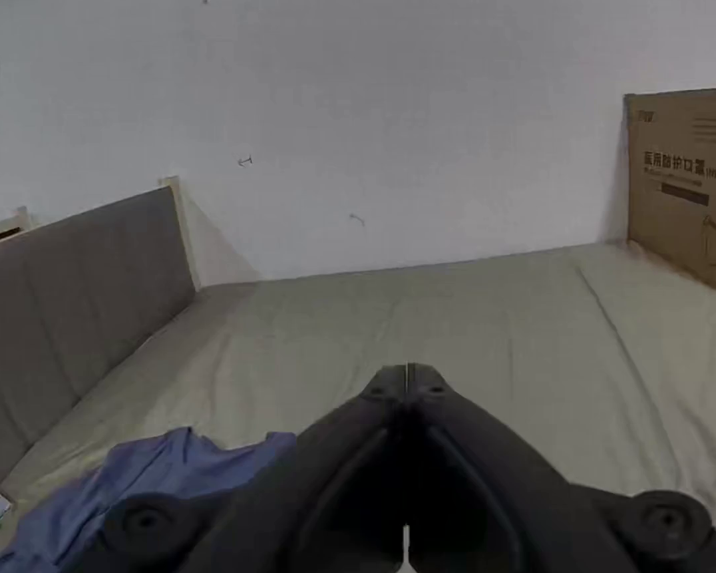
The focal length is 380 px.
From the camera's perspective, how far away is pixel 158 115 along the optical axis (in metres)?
1.068

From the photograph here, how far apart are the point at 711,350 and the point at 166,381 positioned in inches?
41.87

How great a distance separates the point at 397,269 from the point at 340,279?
0.586 ft

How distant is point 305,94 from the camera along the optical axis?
101.5 centimetres

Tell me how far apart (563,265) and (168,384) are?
104.8cm

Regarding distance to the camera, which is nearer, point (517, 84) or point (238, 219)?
point (517, 84)

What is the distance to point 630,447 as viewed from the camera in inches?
15.52

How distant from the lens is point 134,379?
74.7 centimetres

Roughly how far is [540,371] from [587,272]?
469 millimetres

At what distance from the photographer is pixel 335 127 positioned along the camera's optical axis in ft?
3.437

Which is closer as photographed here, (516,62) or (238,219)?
(516,62)

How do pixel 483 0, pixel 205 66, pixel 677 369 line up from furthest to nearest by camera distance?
1. pixel 205 66
2. pixel 483 0
3. pixel 677 369

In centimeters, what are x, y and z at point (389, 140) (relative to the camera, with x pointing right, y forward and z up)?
(8.9, 105.0, 42.9)

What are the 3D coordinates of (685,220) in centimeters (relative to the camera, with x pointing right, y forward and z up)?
(88.9, 76.3, 13.8)

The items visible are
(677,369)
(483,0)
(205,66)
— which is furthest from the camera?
(205,66)

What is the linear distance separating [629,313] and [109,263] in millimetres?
1204

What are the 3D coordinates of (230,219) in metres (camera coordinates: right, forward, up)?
(-0.420, 1.188, 0.207)

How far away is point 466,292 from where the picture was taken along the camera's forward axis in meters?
0.940

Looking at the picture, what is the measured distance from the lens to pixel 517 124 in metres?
0.993

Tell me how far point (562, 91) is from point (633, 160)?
343mm

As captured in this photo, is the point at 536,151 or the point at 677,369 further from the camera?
the point at 536,151

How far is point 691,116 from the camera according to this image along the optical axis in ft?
2.087

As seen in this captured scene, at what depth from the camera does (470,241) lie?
114.9cm
